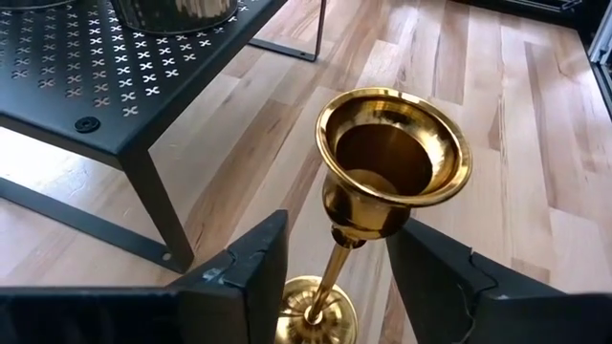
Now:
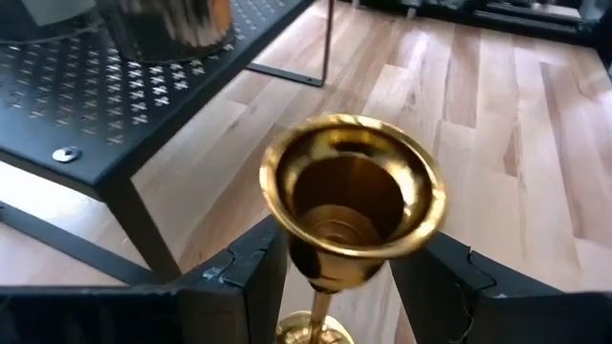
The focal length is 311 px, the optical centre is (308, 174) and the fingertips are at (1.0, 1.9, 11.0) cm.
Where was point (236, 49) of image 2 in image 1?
[240, 21]
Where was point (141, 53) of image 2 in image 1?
[145, 24]
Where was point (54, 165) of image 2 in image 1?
[73, 135]
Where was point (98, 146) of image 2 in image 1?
[115, 117]
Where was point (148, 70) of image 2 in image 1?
[155, 41]
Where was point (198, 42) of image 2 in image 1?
[204, 13]
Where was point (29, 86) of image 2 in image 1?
[32, 55]
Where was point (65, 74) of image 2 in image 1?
[68, 43]
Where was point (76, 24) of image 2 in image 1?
out of view
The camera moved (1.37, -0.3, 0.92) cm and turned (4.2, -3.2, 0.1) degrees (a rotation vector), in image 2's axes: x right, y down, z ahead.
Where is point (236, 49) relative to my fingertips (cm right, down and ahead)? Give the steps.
Same point in image 1: (240, 21)
Lens distortion: small
Corrected for the turn = (240, 21) rotated by (-4.2, 3.2, -0.1) degrees = (260, 50)
Disparity in x = 260 − 236 = 24 px
Pixels from centre = 260 − 308 = -48 px
Depth = (focal length × move right − pixels from centre × move ahead) ÷ disparity = (311 × 1.37 − (-48) × 0.92) ÷ 24 = (426.07 − (-44.16)) ÷ 24 = 470.23 ÷ 24 = 19.6 cm
Right of the camera = (x − centre x) × depth ÷ focal length = (236 − 308) × 19.6 ÷ 311 = -4.5 cm
Down from the camera = (y − centre y) × depth ÷ focal length = (49 − 174) × 19.6 ÷ 311 = -7.9 cm
From the fingertips = (right, down, depth) − fingertips = (-4.5, -7.9, 19.6) − (1.0, 1.9, 11.0) = (-5.5, -9.8, 8.6) cm
Would closing now pinch that exact spot? no
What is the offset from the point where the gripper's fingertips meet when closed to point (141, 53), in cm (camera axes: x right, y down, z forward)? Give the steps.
Same point in image 1: (145, 24)
Lens distortion: small
Corrected for the turn = (145, 24) rotated by (-4.2, 3.2, -0.1) degrees = (171, 55)
Disparity in x = 171 − 141 = 30 px
Pixels from centre = 171 − 308 = -137 px
Depth = (focal length × move right − pixels from centre × move ahead) ÷ disparity = (311 × 1.37 − (-137) × 0.92) ÷ 30 = (426.07 − (-126.04)) ÷ 30 = 552.11 ÷ 30 = 18.4 cm
Right of the camera ≈ -10.0 cm
Down from the camera ≈ -7.3 cm
From the fingertips = (right, down, depth) − fingertips = (-10.0, -7.3, 18.4) − (1.0, 1.9, 11.0) = (-11.0, -9.2, 7.4) cm
Would closing now pinch that exact spot? no
